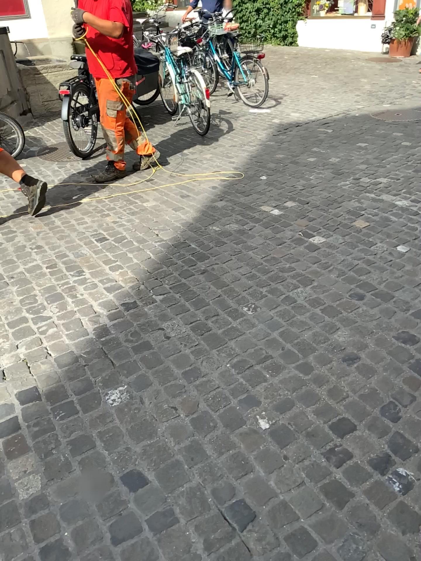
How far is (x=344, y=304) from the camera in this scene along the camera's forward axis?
2455 millimetres

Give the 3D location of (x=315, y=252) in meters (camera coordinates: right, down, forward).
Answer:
(0.67, -0.14, 2.94)

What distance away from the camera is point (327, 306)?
2445 millimetres

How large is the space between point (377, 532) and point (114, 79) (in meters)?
3.82

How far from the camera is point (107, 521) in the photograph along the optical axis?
1493mm

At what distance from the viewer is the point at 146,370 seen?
208 centimetres

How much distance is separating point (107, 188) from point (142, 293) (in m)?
1.83

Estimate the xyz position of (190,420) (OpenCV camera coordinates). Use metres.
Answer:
(-0.07, 0.58, 1.83)

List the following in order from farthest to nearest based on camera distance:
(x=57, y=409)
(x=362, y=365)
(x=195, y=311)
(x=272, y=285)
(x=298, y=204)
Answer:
(x=298, y=204)
(x=272, y=285)
(x=195, y=311)
(x=362, y=365)
(x=57, y=409)

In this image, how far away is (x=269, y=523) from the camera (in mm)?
1473

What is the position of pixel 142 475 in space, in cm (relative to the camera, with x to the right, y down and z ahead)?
(-23, 70, 163)

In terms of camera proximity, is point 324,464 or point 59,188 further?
point 59,188

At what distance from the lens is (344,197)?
368cm

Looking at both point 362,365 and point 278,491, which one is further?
point 362,365

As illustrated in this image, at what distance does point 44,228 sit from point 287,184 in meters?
2.02

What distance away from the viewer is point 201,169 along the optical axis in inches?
175

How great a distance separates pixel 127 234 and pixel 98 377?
1.43m

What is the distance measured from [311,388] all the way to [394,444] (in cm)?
39

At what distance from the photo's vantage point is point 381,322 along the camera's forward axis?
2314 mm

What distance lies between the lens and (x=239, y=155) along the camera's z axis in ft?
15.5

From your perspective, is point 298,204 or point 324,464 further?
point 298,204

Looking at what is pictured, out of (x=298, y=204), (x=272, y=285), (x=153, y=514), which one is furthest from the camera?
(x=298, y=204)

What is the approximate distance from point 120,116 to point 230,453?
3316 mm
